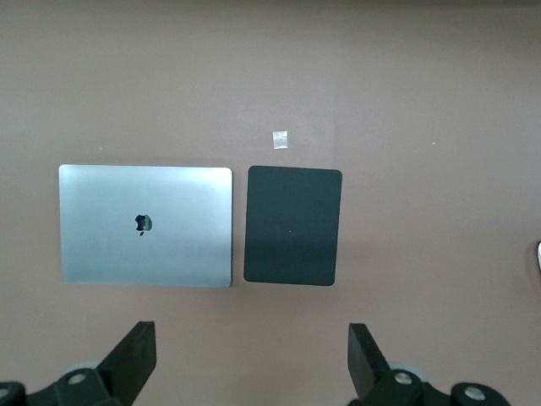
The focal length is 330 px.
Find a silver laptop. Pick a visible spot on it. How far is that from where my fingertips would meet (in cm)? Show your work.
Where the fingertips would meet: at (252, 330), depth ~ 16.4 cm
Silver laptop: at (139, 224), depth ~ 57.5 cm
Ahead = object depth - fingertip depth = 57.5 - 16.4 = 41.1 cm
Right of the fingertips ~ -22.4 cm
Down from the fingertips ~ -3.1 cm
Total distance = sqrt(ahead**2 + right**2 + down**2) = sqrt(41.1**2 + (-22.4)**2 + (-3.1)**2) = 46.9 cm
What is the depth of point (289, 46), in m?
0.552
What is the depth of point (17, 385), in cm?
10.2
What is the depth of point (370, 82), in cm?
55.4
